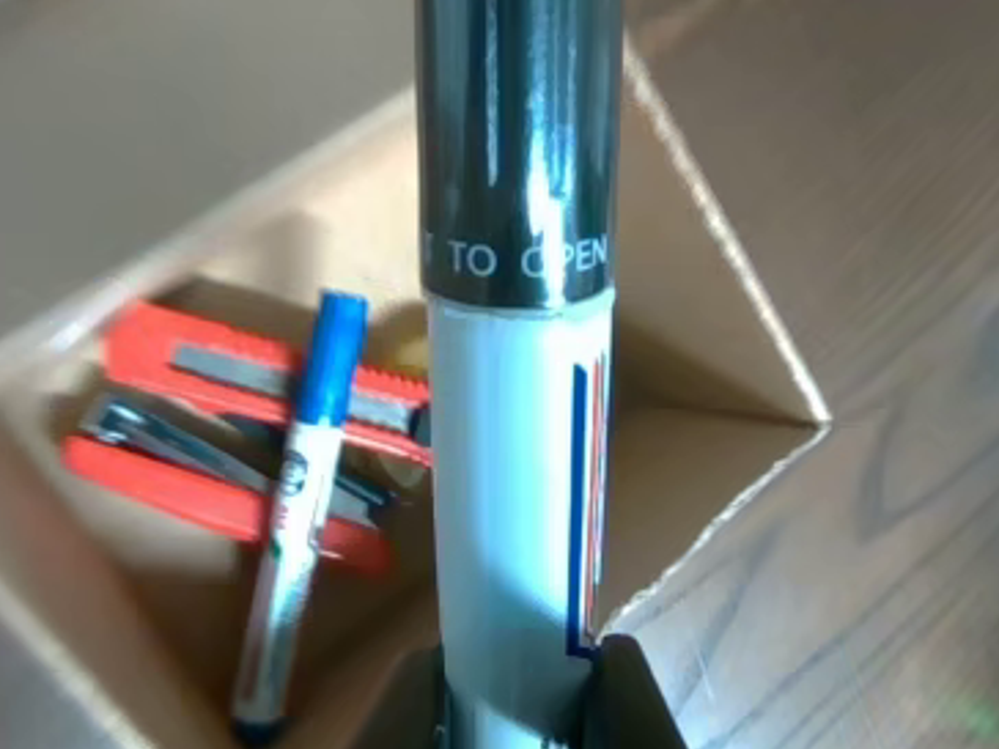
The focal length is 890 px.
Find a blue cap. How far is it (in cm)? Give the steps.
Location: (327, 379)
Edge pixels: (317, 423), (347, 294)
Size in the image = √((347 - 317)² + (423 - 294)²) = 132 px
True size ≈ 3.7 cm
Depth = focal length × true size / size in the image = 890 × 3.7 / 132 = 24.9 cm
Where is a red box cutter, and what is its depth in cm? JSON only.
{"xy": [179, 358], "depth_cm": 25.2}
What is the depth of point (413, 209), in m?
0.303
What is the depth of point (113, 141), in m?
0.205
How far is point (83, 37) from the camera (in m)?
0.239
